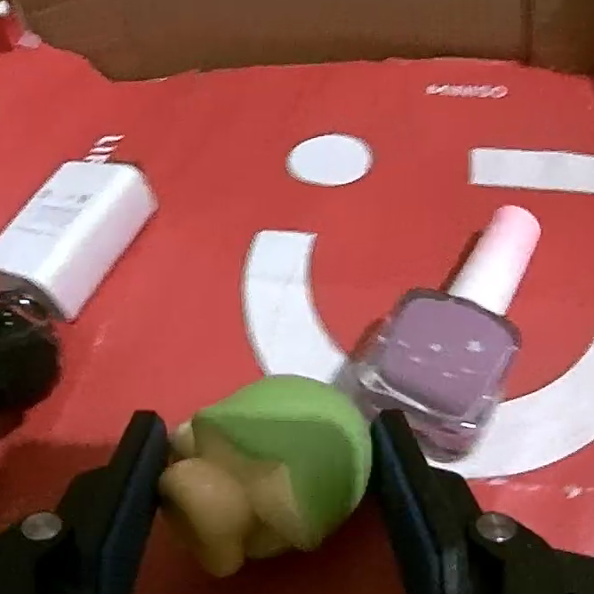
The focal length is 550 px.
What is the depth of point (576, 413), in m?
0.123
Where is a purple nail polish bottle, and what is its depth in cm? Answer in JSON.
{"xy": [439, 357], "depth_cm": 12.2}
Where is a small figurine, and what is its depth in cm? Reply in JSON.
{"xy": [271, 469], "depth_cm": 9.5}
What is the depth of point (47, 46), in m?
0.289
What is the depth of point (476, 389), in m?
0.115
